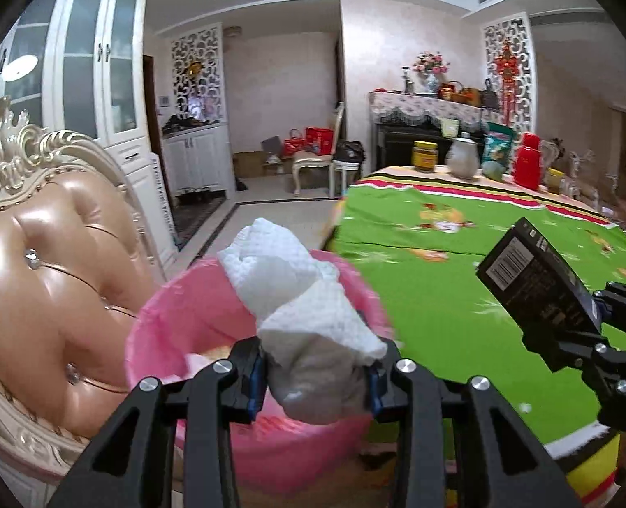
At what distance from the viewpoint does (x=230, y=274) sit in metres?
0.098

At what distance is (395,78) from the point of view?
218.5cm

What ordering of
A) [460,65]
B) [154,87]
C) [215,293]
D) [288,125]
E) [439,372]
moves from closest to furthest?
1. [439,372]
2. [215,293]
3. [460,65]
4. [154,87]
5. [288,125]

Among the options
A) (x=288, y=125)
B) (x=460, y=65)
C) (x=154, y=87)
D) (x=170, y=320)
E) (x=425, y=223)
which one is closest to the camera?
(x=170, y=320)

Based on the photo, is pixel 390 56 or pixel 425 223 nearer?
pixel 425 223

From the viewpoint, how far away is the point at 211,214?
2639 millimetres

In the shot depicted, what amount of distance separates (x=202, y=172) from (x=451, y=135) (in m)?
2.904

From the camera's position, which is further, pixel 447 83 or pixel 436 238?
pixel 447 83

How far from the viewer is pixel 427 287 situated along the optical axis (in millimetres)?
288

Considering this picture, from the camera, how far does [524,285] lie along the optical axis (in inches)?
3.75

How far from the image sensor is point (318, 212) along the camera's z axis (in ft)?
8.309

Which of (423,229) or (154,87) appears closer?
(423,229)

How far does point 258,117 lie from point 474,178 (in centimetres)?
362.3

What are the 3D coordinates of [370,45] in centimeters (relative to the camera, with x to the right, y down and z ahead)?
(62.3, -228.7, 202.0)

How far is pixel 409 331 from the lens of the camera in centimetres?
23.5

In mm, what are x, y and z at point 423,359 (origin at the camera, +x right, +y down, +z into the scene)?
(101, 97, 204)

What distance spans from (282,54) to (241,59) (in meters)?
0.666

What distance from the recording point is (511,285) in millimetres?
102

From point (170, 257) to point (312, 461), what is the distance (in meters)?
2.003

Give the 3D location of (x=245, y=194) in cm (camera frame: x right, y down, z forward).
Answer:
(-88.5, -78.9, 319.9)

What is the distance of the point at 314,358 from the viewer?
0.073 metres

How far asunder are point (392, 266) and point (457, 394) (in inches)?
10.74

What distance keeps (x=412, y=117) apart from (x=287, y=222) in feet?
5.423
